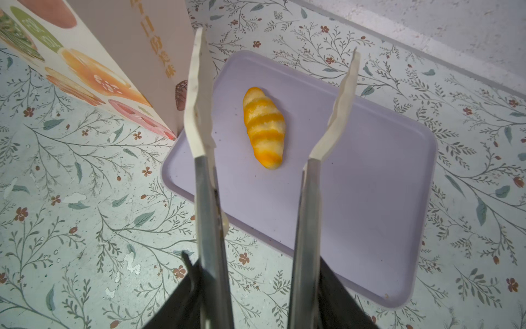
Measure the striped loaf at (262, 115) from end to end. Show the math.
Real size ≈ 12.8 cm
Edge pixels: (255, 87), (276, 168)
Size in pixels = √((276 - 255)² + (168 - 87)²) = 84 px
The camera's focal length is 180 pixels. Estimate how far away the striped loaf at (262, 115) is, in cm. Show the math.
Distance from the camera = focal length · real size / size in pixels = 180 · 12.8 / 84 = 27.4 cm
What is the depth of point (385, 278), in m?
0.25
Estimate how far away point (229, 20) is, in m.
0.38
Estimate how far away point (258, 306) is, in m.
0.24
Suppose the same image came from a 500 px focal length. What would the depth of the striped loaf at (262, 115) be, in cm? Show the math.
Distance from the camera = focal length · real size / size in pixels = 500 · 12.8 / 84 = 76.2 cm
